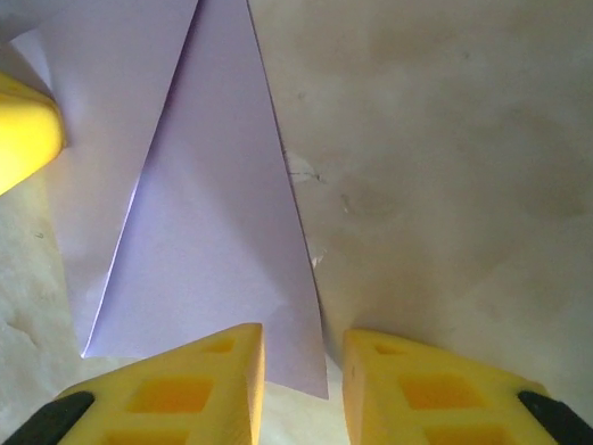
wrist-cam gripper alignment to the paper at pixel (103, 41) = Left 5.2 cm; up 5.4 cm.
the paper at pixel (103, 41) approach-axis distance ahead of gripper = 4.9 cm.
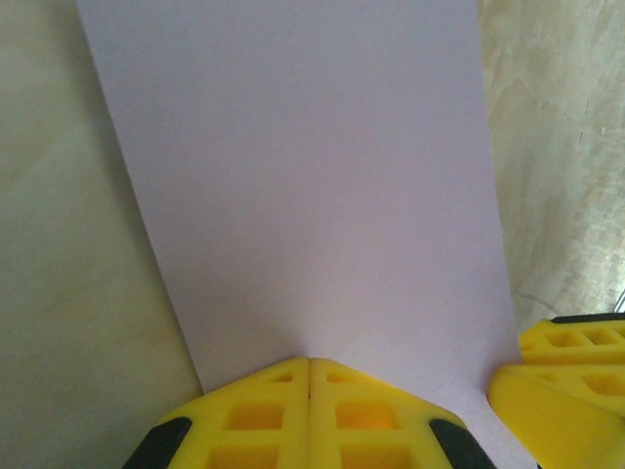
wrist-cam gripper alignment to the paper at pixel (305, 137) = Left 0.1 cm; up 5.6 cm.
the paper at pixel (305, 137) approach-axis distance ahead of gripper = 0.9 cm.
